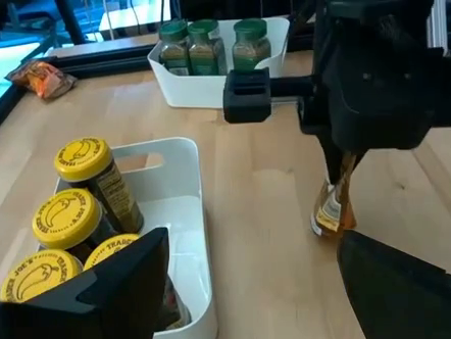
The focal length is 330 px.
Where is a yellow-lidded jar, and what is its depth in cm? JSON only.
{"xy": [84, 161], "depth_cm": 27.9}
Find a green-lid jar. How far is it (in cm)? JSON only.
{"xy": [251, 47], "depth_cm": 44.3}
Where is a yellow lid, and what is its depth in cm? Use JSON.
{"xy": [50, 267], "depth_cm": 20.8}
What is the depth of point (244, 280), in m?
0.307
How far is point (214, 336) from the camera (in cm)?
26.5
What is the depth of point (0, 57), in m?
3.043
